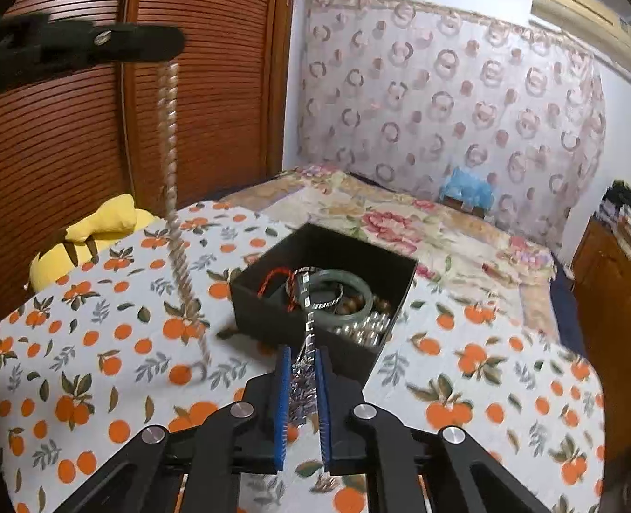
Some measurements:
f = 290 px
The spot at (212, 452) sits 55 millimetres from the camera.
The scene depth at the spot at (312, 184) is 1337 millimetres.
From the look of it, the spot at (120, 409) is 168 millimetres from the camera.
The camera is separated from the spot at (205, 283) by 305 millimetres.
The distance separating the spot at (530, 416) and the spot at (212, 452) is roughly 280 millimetres.
Depth-wise, of the spot at (530, 416) and the spot at (381, 214), the nearer is the spot at (530, 416).
